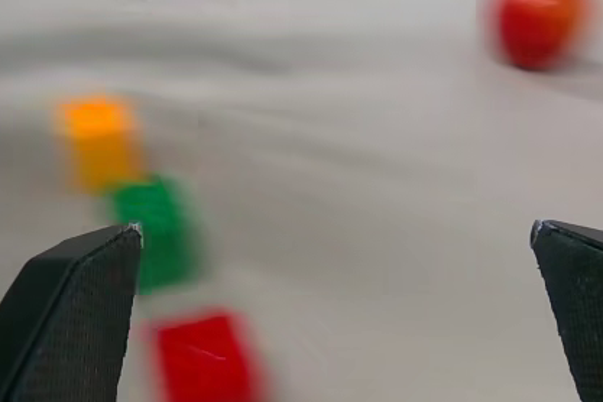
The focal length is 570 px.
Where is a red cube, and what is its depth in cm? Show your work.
Location: (211, 388)
Endpoints: (162, 392), (257, 373)
Size in the image = sqrt((257 - 162)^2 + (392 - 373)^2) = 97 px
Real size ≈ 2.8 cm
Distance = focal length * real size / size in the image = 570 * 2.8 / 97 = 16.5 cm
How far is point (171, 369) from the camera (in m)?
0.167
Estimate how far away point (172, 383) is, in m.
0.165
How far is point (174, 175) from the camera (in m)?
0.296
